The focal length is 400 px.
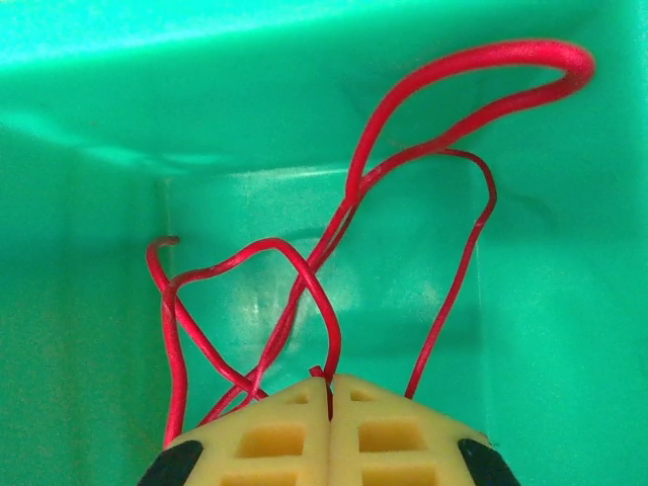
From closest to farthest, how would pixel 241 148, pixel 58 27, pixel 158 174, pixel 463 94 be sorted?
1. pixel 58 27
2. pixel 463 94
3. pixel 241 148
4. pixel 158 174

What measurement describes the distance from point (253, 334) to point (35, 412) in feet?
0.201

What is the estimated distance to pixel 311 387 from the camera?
0.083 meters

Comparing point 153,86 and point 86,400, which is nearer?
point 153,86

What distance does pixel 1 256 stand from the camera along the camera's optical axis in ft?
0.243

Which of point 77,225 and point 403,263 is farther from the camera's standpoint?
point 403,263

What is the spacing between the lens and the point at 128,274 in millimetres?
110

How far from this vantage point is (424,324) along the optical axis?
122mm

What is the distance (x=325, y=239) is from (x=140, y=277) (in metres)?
0.055

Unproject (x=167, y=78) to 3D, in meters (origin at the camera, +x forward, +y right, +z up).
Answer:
(0.063, -0.025, 0.027)

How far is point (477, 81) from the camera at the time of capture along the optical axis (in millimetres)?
71

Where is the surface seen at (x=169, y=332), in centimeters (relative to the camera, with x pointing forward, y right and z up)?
(12.1, -4.7, -2.6)

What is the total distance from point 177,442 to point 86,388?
44 millimetres

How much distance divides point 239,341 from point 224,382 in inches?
0.56

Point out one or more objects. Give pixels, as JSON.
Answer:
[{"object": "thin red strand", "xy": [566, 57]}]

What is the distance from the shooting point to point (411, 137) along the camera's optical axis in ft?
0.337

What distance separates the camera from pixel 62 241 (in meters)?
0.088

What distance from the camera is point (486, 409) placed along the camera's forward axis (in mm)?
119
